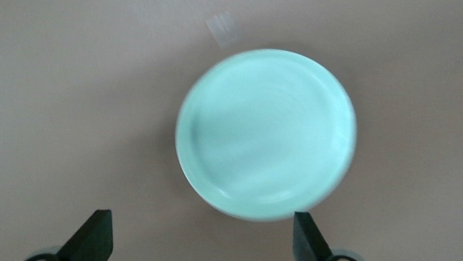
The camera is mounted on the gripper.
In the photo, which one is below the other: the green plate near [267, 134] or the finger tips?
The finger tips
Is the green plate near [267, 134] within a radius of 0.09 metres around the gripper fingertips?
Nope
